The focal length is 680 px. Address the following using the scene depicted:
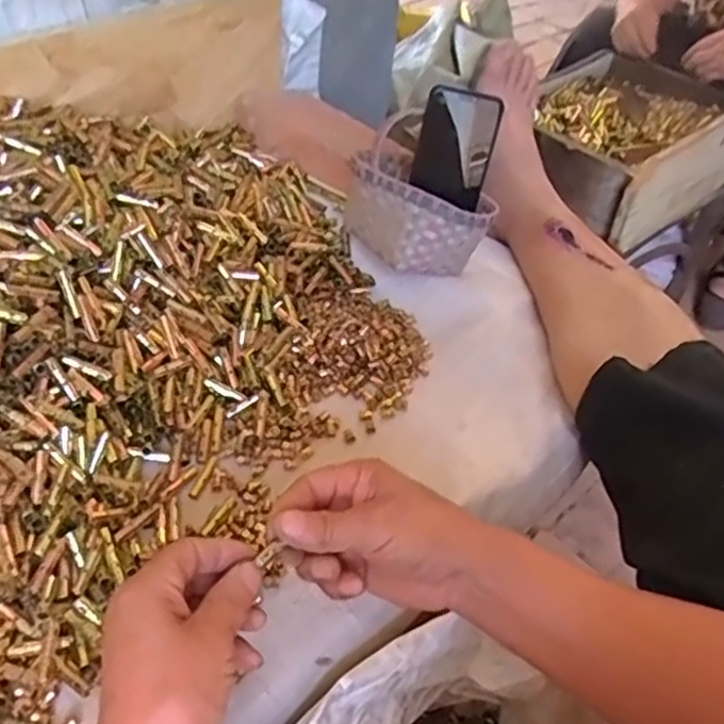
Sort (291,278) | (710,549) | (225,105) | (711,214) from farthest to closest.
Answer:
(711,214)
(225,105)
(291,278)
(710,549)

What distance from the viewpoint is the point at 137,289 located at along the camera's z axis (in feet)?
1.948

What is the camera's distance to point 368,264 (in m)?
0.742

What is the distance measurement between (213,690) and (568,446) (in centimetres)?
38.1

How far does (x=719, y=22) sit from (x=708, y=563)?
1289mm

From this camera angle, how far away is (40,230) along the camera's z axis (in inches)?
22.25

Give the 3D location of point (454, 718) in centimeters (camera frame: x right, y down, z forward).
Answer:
(10.2, 39.5, 75.5)

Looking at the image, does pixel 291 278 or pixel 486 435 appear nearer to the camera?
pixel 486 435

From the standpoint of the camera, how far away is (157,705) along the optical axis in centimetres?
31.3

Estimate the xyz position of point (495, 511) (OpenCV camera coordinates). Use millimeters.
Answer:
(110, 123, 560)

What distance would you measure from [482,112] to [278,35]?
33.7 cm

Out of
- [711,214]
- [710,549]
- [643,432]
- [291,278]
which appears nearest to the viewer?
[710,549]

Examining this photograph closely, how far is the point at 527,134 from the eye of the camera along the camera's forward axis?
78.9cm

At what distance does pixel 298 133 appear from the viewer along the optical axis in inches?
32.11

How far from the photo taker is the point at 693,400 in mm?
497

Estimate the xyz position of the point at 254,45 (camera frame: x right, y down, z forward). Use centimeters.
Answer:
(-13.2, -38.9, 83.8)

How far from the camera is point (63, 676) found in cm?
44.0

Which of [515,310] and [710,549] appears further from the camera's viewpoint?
[515,310]

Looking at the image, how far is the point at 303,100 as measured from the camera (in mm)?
888

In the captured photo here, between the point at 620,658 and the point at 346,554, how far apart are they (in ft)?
0.544

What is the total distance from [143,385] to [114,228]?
143 millimetres

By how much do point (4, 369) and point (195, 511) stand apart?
0.180m

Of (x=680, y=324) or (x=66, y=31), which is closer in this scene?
(x=680, y=324)
